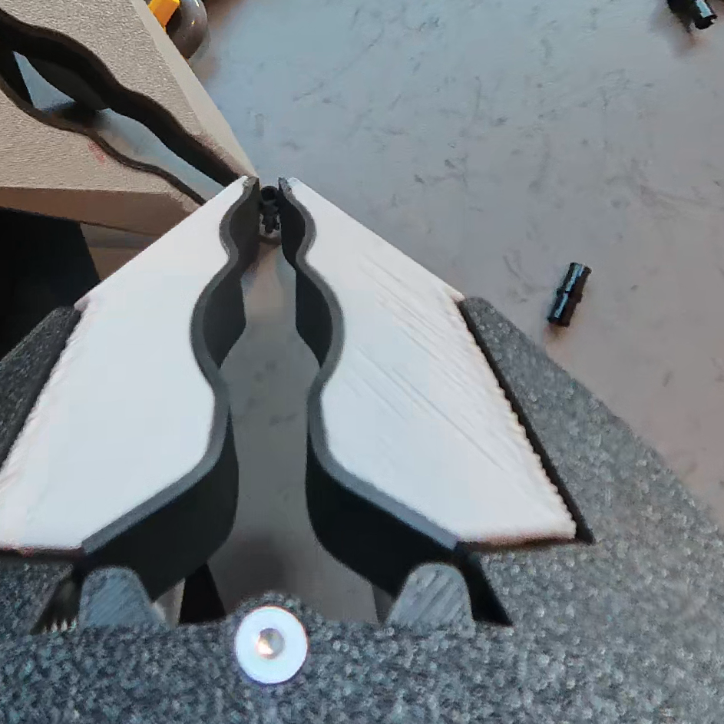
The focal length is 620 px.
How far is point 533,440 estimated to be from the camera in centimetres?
8.2

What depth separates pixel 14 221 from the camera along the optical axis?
0.29 metres

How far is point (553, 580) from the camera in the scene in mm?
69

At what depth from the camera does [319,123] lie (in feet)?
0.56

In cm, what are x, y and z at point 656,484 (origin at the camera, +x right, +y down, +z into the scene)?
(3.2, 1.2, 7.9)

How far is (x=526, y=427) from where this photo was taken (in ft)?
0.27

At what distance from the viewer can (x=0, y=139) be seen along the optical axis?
11.5cm

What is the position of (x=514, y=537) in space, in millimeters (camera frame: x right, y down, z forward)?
(15, 17, 72)

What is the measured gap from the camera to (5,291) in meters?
0.29

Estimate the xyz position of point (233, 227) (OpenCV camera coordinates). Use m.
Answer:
(-0.025, -0.026, 0.112)

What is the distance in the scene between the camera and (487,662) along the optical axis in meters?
0.06

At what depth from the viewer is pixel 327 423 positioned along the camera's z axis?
0.260 feet
